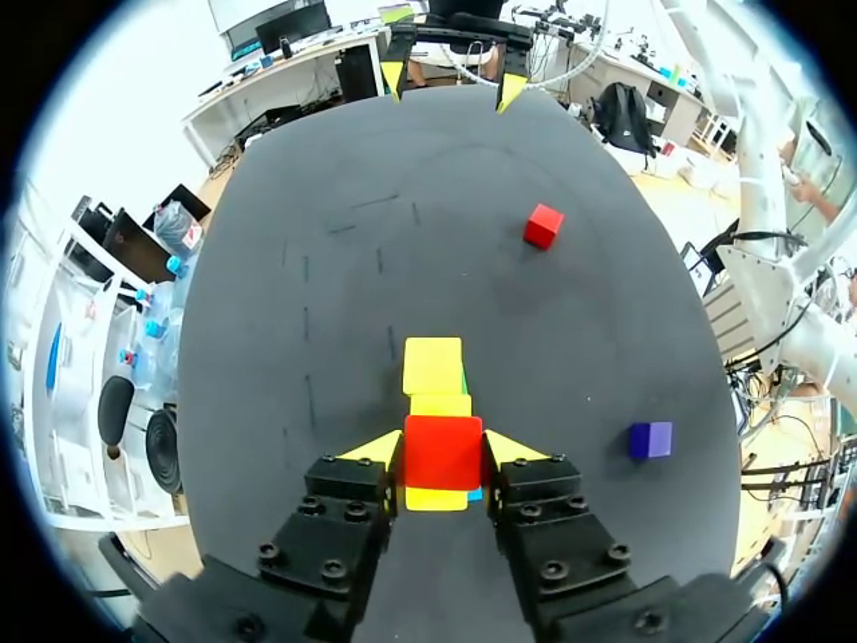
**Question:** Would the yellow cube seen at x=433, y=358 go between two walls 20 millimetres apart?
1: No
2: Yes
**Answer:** 1

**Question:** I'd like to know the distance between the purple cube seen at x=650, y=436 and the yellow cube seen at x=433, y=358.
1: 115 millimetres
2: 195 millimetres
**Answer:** 2

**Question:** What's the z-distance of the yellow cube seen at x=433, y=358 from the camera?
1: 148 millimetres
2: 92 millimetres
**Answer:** 1

